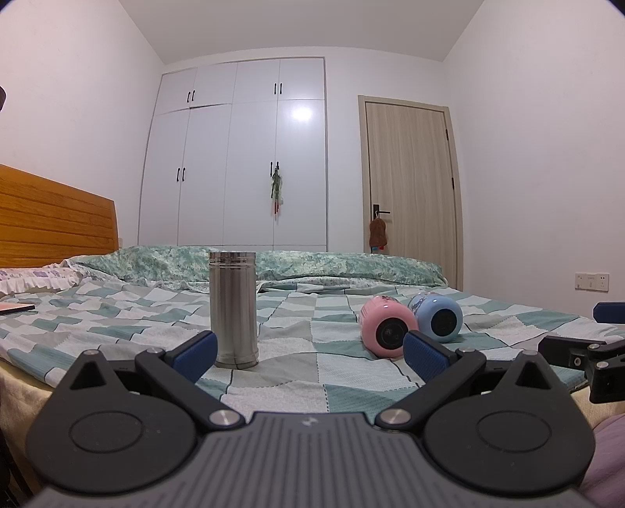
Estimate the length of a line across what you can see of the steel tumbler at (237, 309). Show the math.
Real span ≈ 5.7 cm
Opposite edges: (210, 311), (256, 309)
Span in the image = √((256 - 210)² + (311 - 309)²) = 46 px
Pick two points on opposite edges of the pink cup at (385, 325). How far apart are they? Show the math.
Real span ≈ 7.6 cm
Opposite edges: (370, 350), (399, 302)
Span in the image = √((399 - 370)² + (350 - 302)²) = 56 px
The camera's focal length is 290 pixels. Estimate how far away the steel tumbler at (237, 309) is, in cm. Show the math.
Distance = focal length × real span / span in the image = 290 × 5.7 / 46 = 35.9 cm
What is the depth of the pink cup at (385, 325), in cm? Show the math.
Distance = focal length × real span / span in the image = 290 × 7.6 / 56 = 39.4 cm
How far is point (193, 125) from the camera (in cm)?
230.8
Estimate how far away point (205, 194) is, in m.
2.303
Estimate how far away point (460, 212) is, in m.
2.336
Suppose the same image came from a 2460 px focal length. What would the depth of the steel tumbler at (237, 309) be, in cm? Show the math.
Distance = focal length × real span / span in the image = 2460 × 5.7 / 46 = 304.8 cm
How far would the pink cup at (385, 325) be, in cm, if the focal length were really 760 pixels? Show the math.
Distance = focal length × real span / span in the image = 760 × 7.6 / 56 = 103.1 cm
